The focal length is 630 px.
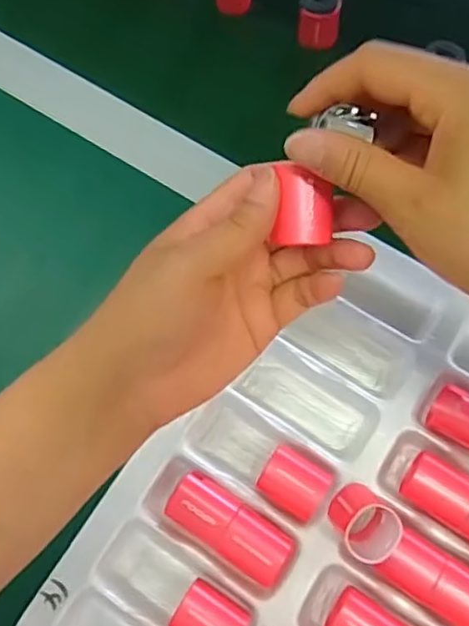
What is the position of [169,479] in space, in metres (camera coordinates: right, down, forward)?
(-0.039, 0.099, 0.379)

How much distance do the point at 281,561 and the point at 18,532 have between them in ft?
0.468

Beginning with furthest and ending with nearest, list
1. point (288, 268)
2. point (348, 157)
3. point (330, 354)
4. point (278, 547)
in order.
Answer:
point (330, 354), point (278, 547), point (288, 268), point (348, 157)

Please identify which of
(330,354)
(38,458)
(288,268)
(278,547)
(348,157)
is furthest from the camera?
(330,354)

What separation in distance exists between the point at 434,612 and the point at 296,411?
0.436ft

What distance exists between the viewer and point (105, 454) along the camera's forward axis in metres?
0.288

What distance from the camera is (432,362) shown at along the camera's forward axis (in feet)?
1.269

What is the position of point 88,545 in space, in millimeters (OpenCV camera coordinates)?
(-84, 134, 369)

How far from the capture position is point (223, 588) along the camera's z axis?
14.11 inches

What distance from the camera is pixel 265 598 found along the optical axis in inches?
13.89

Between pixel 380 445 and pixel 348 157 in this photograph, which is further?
pixel 380 445

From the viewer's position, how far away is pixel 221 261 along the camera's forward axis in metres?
0.270

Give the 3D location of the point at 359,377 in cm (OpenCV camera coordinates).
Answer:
(8.0, 4.1, 40.3)

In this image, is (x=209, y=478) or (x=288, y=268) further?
(x=209, y=478)

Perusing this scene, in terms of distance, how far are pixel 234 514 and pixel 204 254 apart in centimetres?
16.8

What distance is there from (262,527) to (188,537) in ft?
0.142

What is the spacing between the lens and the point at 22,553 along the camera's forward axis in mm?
295

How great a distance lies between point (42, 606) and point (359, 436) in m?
0.206

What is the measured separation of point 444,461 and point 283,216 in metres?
0.184

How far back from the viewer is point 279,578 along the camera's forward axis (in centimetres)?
35.2

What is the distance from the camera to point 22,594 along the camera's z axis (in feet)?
1.210

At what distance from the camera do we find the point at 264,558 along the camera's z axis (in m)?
0.350

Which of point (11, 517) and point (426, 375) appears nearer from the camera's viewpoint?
point (11, 517)
